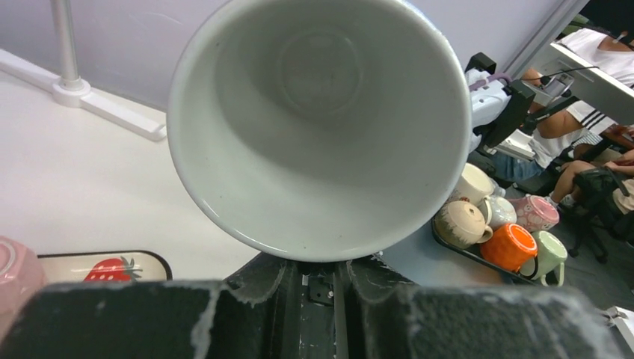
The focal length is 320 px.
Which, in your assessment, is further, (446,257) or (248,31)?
(446,257)

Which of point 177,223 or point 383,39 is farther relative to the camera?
point 177,223

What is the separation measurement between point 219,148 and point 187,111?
0.057 feet

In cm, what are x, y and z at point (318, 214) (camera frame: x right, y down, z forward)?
(-0.1, 1.0, 10.0)

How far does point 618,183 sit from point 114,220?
127.69 inches

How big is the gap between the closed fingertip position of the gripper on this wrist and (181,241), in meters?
0.401

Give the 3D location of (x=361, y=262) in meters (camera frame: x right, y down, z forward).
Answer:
(0.011, 0.023, 0.090)

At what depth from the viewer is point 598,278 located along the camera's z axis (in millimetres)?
2379

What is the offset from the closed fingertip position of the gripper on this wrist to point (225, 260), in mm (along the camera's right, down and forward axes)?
(-146, 104, 343)

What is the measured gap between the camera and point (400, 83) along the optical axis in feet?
0.327

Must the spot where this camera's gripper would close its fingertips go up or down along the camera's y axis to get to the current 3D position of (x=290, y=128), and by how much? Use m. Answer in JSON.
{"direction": "up", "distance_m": 0.040}

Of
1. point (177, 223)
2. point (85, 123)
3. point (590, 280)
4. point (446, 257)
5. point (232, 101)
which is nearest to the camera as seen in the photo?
point (232, 101)

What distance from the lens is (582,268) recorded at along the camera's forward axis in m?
2.379

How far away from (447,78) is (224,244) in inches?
19.26

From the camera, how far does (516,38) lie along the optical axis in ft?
2.070

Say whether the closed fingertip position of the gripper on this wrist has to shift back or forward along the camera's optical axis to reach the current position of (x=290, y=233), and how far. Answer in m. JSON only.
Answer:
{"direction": "back", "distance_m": 0.058}

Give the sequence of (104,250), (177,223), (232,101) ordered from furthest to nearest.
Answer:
1. (177,223)
2. (104,250)
3. (232,101)

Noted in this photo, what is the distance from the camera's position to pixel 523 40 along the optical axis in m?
0.632

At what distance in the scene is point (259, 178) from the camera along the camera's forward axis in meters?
0.100

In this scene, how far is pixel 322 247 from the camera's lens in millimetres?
89

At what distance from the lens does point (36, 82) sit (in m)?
0.571

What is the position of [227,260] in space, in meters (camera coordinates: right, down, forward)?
(-0.145, 0.122, 0.494)

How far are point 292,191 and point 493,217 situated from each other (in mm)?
758

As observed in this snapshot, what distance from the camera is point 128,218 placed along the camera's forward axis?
0.476 metres

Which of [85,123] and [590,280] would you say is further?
[590,280]

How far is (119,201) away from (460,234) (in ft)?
2.096
